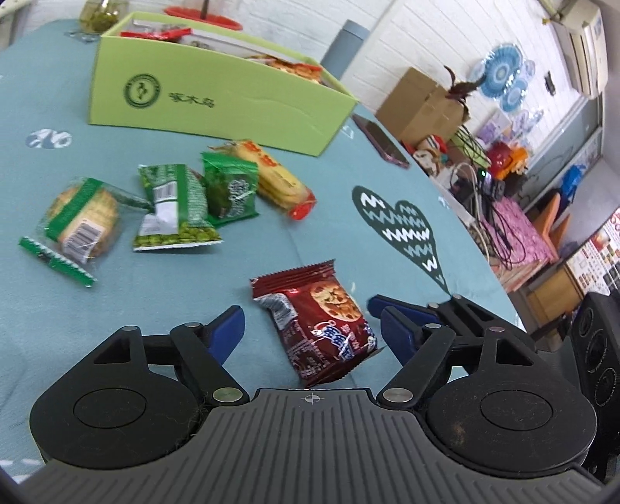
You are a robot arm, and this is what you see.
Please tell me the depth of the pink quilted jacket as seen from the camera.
no pink quilted jacket visible
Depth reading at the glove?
not found
